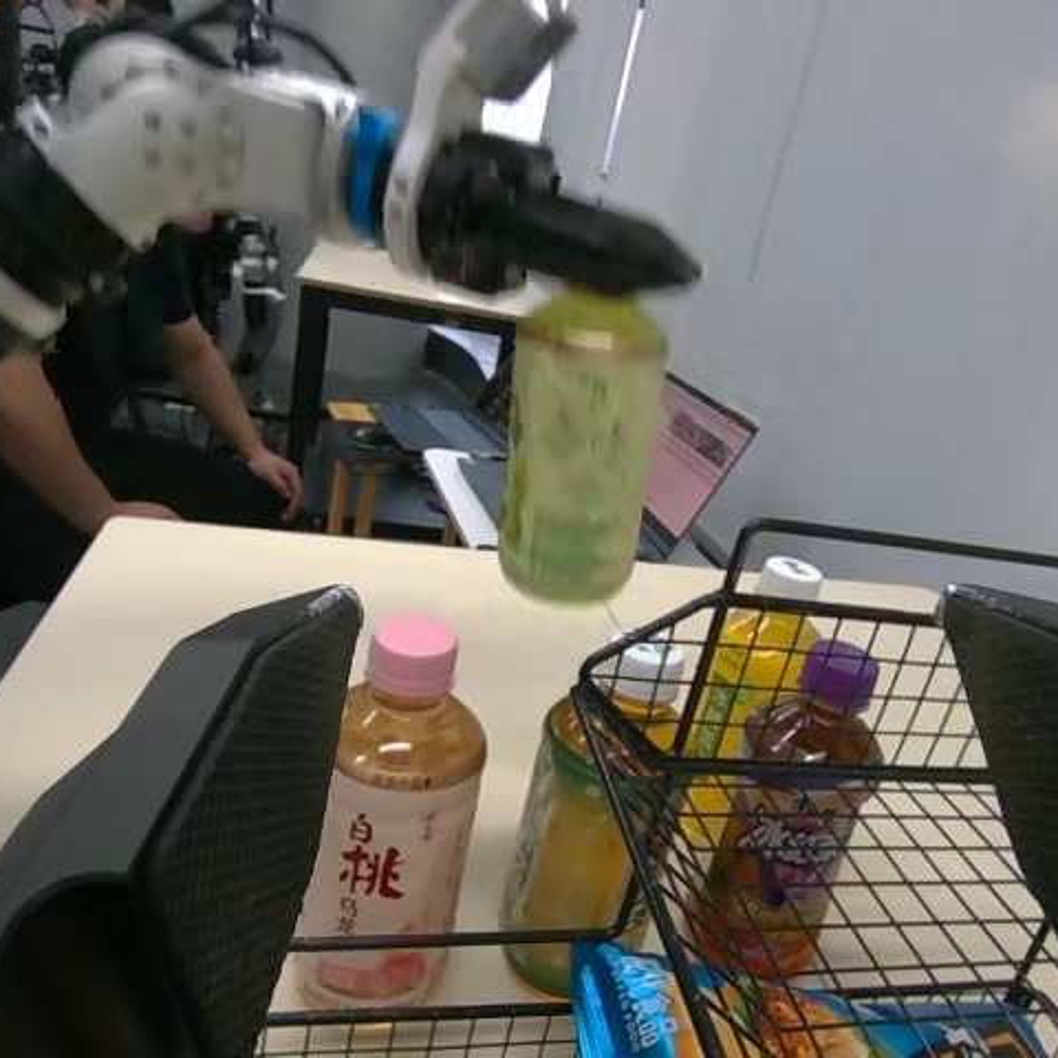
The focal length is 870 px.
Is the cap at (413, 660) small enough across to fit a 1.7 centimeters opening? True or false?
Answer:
False.
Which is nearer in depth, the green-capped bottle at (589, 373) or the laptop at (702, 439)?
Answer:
The green-capped bottle.
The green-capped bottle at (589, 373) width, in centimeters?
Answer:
About 5.6 centimeters.
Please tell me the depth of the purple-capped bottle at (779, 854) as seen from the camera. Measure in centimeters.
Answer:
About 34.3 centimeters.
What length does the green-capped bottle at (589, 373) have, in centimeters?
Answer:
About 12.6 centimeters.
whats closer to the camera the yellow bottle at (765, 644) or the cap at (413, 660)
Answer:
The cap.
